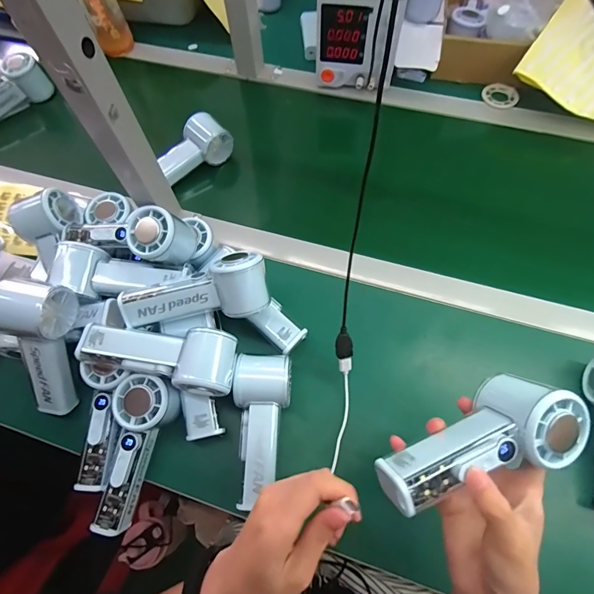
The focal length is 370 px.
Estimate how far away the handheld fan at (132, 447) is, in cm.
38.3
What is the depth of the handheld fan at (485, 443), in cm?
26.8
